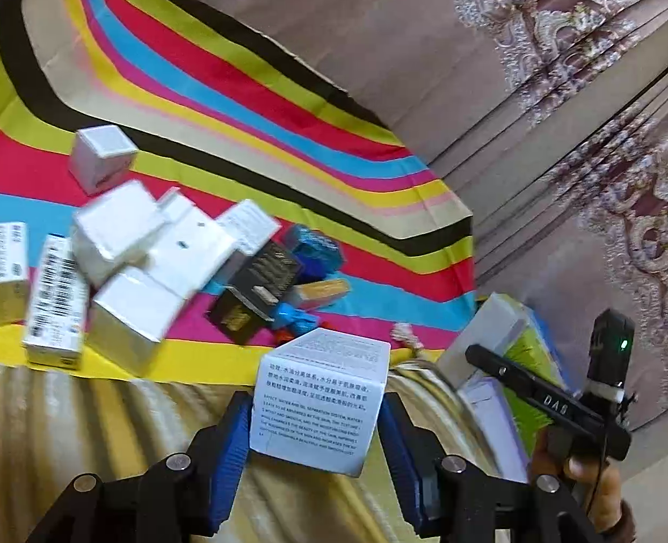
### Compared with the black box, is pixel (502, 284) farther from the camera? Return a boolean.
true

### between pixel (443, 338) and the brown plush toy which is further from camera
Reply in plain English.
I can't answer that: there isn't a brown plush toy in the photo.

### i need the depth for pixel (386, 240)
Reply in plain English.
Maybe 61.7cm.

### Where in the image can you see a striped cloth?
(213, 81)

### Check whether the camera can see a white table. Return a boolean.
false

### How far from the camera would you say pixel (543, 465) is? Reply in plain English.
The depth is 20.0cm.

